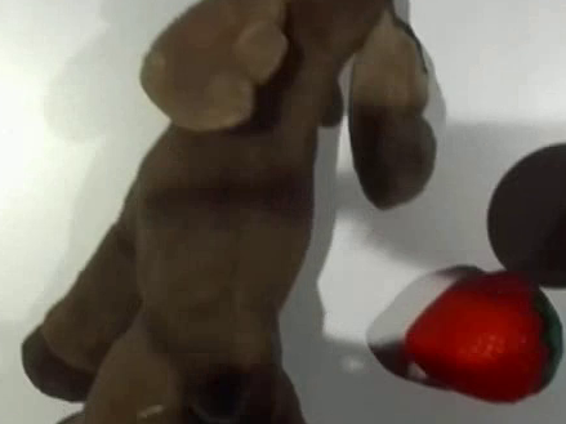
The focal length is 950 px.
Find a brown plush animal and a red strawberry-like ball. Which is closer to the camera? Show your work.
Brown plush animal: at (152, 347), depth ≈ 26.7 cm
Red strawberry-like ball: at (485, 338), depth ≈ 30.7 cm
Depths: 26.7 < 30.7
Closer to the camera: brown plush animal
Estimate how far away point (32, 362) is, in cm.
33.8
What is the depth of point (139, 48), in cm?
33.0
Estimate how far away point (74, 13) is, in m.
0.329
